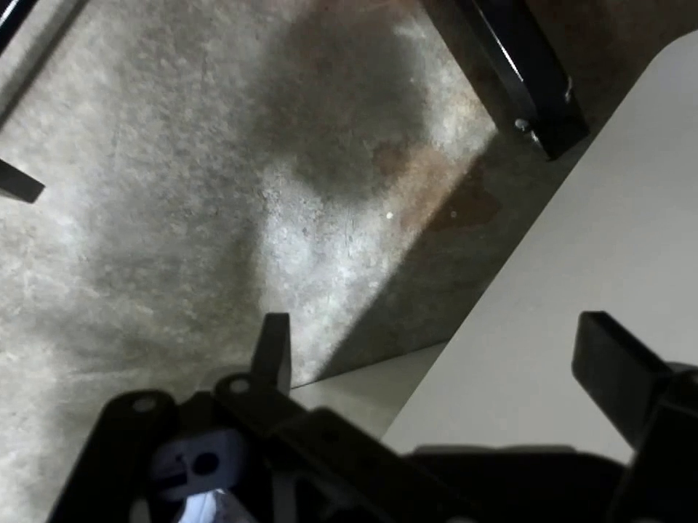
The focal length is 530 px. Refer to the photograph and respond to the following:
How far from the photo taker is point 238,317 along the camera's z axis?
0.901 meters

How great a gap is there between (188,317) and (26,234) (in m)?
0.278

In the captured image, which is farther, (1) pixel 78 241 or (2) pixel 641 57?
(2) pixel 641 57

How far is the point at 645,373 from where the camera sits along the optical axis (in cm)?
12.7

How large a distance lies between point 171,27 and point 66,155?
0.875 feet

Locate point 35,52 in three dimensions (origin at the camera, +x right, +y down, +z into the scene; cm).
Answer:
(-48.9, -32.6, 82.2)

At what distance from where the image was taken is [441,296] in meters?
0.970

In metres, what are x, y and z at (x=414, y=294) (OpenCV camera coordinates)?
(0.116, 0.060, 0.960)

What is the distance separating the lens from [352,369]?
945mm

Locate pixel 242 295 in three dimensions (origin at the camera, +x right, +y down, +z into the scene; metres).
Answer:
(-0.181, 0.057, 0.901)

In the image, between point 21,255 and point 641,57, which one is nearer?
point 21,255

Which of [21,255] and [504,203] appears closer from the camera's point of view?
[21,255]

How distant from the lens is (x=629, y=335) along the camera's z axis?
0.461ft

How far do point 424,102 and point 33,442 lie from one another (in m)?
0.846

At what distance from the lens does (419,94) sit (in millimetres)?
941

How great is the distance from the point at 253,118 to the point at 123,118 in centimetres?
20.6

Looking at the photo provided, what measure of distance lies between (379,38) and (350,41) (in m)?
0.053

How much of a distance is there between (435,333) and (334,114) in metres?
0.427

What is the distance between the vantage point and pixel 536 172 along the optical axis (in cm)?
98.1

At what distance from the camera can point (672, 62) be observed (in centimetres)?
53.2

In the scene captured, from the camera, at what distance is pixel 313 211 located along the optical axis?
918 millimetres
